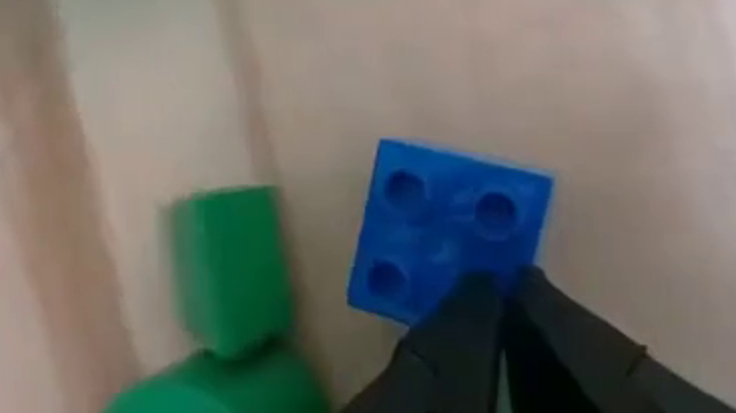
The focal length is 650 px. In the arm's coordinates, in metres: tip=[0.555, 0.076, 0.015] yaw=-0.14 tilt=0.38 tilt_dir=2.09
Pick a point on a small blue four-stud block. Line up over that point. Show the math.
Small blue four-stud block: at (446, 225)
Going straight down, the gripper lands at: (516, 273)
Gap right in the picture ≈ -0.010 m
Gap up in the picture ≈ 0.012 m
Picture right, in the arm's axes = (cos(yaw), sin(yaw)) = (cos(-0.14), sin(-0.14)) = (0.990, -0.140)
Picture up, in the arm's axes = (-sin(yaw), cos(yaw)) = (0.140, 0.990)
Move = gap right * picture right + gap up * picture up = -0.010 * (0.990, -0.140) + 0.012 * (0.140, 0.990) = (-0.008, 0.013) m
Goal = tip + move = (0.555, 0.076) + (-0.008, 0.013) = (0.547, 0.089) m
Length of the move = sqrt((-0.008)^2 + 0.013^2) = 0.015 m
Already lined up (within 0.02 m)? 0.015 < 0.02, so yes
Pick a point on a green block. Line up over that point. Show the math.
Green block: at (225, 287)
Going straight down, the gripper lands at: (516, 273)
Gap right in the picture ≈ -0.049 m
Gap up in the picture ≈ -0.001 m
Picture right, in the arm's axes = (cos(yaw), sin(yaw)) = (cos(-0.14), sin(-0.14)) = (0.990, -0.140)
Picture up, in the arm's axes = (-sin(yaw), cos(yaw)) = (0.140, 0.990)
Move = gap right * picture right + gap up * picture up = -0.049 * (0.990, -0.140) + (-0.001) * (0.140, 0.990) = (-0.049, 0.006) m
Goal = tip + move = (0.555, 0.076) + (-0.049, 0.006) = (0.506, 0.082) m
Length of the move = sqrt((-0.049)^2 + 0.006^2) = 0.049 m
Already lined up (within 0.02 m)? 0.049 >= 0.02, so no
